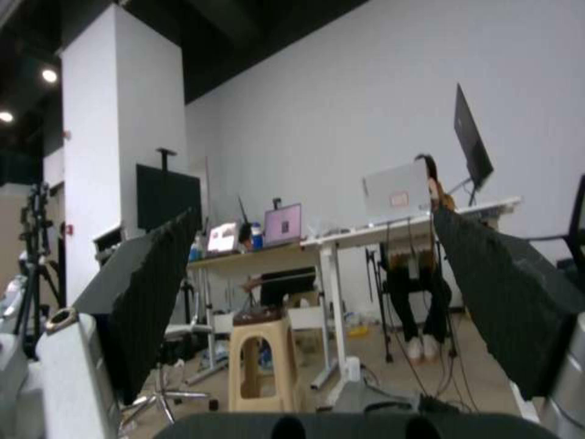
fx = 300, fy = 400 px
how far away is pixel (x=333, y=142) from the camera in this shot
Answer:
4.17 metres
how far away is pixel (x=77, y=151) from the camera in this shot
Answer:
3.81 metres
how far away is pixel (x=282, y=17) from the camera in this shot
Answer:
4.58 metres
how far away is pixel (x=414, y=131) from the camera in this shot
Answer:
3.64 metres
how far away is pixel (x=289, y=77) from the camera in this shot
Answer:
4.55 metres
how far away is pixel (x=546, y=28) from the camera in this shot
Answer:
3.02 metres
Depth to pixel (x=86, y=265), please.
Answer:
3.60 metres
